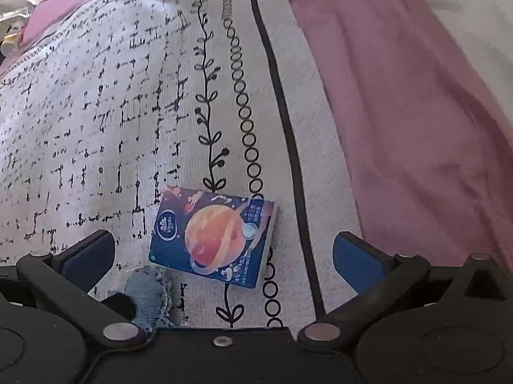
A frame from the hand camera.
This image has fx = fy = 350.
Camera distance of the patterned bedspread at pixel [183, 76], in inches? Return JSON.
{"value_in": 11.6}
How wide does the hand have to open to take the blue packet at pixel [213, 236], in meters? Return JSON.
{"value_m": 0.049}
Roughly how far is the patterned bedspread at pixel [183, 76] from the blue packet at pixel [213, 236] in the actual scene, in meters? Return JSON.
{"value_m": 0.157}
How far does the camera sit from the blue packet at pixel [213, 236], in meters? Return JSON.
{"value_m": 0.191}
